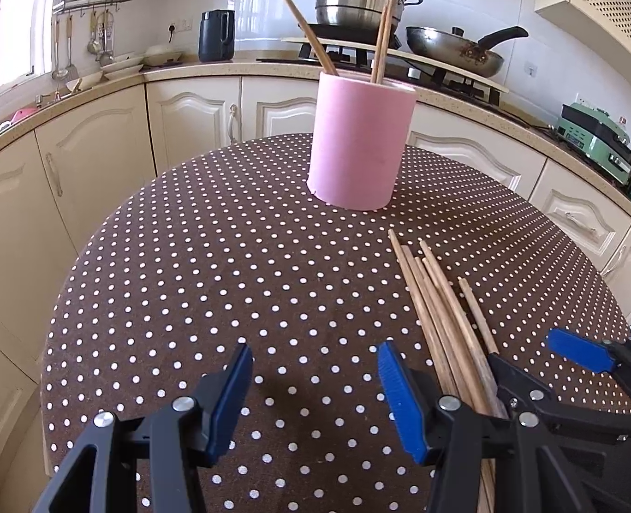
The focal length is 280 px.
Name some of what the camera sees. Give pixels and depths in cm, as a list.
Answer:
- dotted brown tablecloth (219, 267): 17.3 cm
- pink holder (360, 147): 20.6 cm
- wok (455, 53): 55.1 cm

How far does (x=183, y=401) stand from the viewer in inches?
2.77

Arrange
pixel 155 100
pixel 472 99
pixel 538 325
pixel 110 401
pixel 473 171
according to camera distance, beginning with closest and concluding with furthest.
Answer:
pixel 110 401 < pixel 538 325 < pixel 473 171 < pixel 472 99 < pixel 155 100

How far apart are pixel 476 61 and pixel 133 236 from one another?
2.804 feet

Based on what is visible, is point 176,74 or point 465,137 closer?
point 465,137

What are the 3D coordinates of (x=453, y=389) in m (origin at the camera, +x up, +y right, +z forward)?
(-0.067, 0.072, 0.122)

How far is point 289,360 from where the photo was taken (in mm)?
132

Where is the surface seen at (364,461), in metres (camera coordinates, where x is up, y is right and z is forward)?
(-0.087, 0.021, 0.096)

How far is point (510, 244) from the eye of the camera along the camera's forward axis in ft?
0.79

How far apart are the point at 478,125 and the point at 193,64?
2.784ft

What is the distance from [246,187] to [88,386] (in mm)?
207

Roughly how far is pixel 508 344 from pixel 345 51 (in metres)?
1.05

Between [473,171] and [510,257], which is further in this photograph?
[473,171]

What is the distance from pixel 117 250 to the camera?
17.4 centimetres

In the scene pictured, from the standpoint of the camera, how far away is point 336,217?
0.752 feet

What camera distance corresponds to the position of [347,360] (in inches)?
5.30

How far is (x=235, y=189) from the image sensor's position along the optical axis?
0.25 m

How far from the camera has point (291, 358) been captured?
5.23 inches
